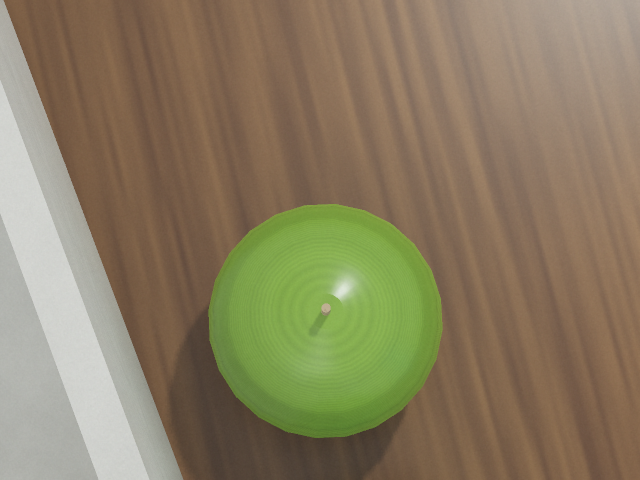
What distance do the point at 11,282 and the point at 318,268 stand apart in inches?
4.44

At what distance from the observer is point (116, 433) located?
465 millimetres

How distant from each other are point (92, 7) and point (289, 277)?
0.129 metres

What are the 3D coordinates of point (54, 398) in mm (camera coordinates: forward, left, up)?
(582, 82, -49)

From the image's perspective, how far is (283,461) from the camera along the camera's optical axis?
58.3cm

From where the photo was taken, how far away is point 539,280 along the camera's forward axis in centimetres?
59.0

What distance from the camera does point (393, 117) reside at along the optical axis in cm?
59.7

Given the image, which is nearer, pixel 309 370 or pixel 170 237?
pixel 309 370

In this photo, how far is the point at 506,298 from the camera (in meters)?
0.590

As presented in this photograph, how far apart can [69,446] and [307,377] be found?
0.095m

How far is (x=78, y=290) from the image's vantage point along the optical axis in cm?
46.9

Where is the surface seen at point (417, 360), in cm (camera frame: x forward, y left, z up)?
(53.7, -2.8, -3.4)

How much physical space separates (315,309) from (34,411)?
109mm

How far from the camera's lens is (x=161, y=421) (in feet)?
1.917

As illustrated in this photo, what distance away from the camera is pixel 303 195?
0.594 metres

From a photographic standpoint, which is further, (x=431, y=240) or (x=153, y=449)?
(x=431, y=240)

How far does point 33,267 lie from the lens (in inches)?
18.50

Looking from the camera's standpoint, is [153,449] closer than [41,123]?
Yes

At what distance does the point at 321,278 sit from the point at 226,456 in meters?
0.085

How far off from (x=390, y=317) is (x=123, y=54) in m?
0.136

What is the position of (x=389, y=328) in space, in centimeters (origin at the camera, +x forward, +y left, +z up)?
(52.9, -2.0, -2.5)
